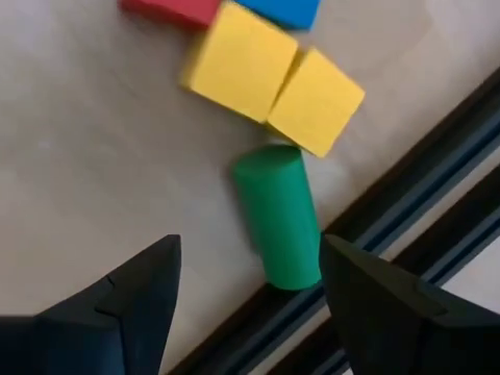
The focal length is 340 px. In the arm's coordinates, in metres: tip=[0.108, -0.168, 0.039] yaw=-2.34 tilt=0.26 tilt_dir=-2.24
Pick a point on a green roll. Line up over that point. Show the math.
Green roll: at (278, 215)
Going straight down, the gripper lands at: (212, 194)
Gap right in the image ≈ 0.020 m
Gap up in the image ≈ -0.001 m
Image right, in the arm's axes = (cos(yaw), sin(yaw)) = (cos(-2.34), sin(-2.34)) = (-0.696, -0.718)
Image up, in the arm's axes = (-sin(yaw), cos(yaw)) = (0.718, -0.696)
Move = gap right × image right + gap up × image up = 0.020 × (-0.696, -0.718) + (-0.001) × (0.718, -0.696) = (-0.015, -0.014) m
Target = tip + move = (0.108, -0.168) + (-0.015, -0.014) = (0.093, -0.182) m
Distance to move = √((-0.015)² + (-0.014)²) = 0.021 m
Lined up before moving (within 0.02 m)? 0.021 ≥ 0.02, so no
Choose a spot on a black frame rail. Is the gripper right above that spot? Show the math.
Black frame rail: at (431, 246)
Going straight down, the gripper lands at: (212, 194)
Gap right in the image ≈ 0.126 m
Gap up in the image ≈ -0.040 m
Image right, in the arm's axes = (cos(yaw), sin(yaw)) = (cos(-2.34), sin(-2.34)) = (-0.696, -0.718)
Image up, in the arm's axes = (-sin(yaw), cos(yaw)) = (0.718, -0.696)
Move = gap right × image right + gap up × image up = 0.126 × (-0.696, -0.718) + (-0.040) × (0.718, -0.696) = (-0.116, -0.063) m
Target = tip + move = (0.108, -0.168) + (-0.116, -0.063) = (-0.008, -0.231) m
Distance to move = √((-0.116)² + (-0.063)²) = 0.132 m
Lined up (within 0.02 m)? 0.132 ≥ 0.02, so no
